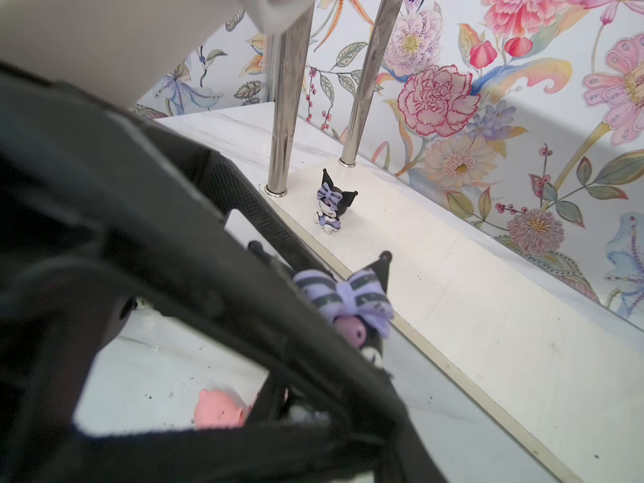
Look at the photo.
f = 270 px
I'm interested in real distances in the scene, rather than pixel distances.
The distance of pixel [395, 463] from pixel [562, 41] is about 598 millimetres.
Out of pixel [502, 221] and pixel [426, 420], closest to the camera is pixel [426, 420].
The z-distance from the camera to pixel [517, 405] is 238 millimetres.
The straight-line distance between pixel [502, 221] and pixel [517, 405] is 414 millimetres.
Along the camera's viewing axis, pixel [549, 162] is 473 millimetres out.
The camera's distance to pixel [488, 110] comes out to 497 millimetres.
